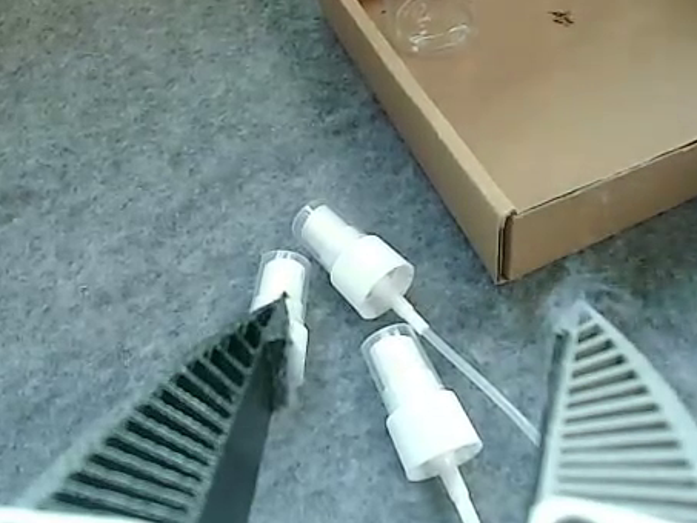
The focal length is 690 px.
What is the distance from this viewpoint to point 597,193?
0.20 metres

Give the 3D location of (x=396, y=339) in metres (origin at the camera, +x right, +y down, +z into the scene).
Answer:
(0.015, 0.024, 0.219)

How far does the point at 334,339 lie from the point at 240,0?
0.19 meters

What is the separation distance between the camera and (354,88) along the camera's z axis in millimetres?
294

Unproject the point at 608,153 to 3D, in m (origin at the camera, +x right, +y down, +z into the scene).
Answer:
(0.093, -0.039, 0.256)

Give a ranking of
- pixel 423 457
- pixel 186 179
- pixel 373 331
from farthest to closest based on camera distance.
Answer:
pixel 186 179, pixel 373 331, pixel 423 457

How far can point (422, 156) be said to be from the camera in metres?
0.25

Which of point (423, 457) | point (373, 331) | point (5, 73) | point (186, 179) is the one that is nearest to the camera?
point (423, 457)

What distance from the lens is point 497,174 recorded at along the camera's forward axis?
0.847 feet

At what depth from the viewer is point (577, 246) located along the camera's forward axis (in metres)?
0.23

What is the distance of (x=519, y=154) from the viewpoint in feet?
0.86

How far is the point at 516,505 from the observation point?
204 millimetres

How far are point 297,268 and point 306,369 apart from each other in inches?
1.33

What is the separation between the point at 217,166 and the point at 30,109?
10.7 centimetres

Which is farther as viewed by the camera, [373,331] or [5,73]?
[5,73]

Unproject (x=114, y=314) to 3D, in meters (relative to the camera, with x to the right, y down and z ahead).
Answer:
(-0.086, 0.020, 0.254)

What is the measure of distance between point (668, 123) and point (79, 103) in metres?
0.25

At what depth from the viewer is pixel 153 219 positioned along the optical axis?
27.4 centimetres

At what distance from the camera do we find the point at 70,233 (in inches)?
10.87

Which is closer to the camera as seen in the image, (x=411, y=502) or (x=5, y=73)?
(x=411, y=502)

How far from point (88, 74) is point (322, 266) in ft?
0.54

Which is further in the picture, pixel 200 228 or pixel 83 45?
pixel 83 45
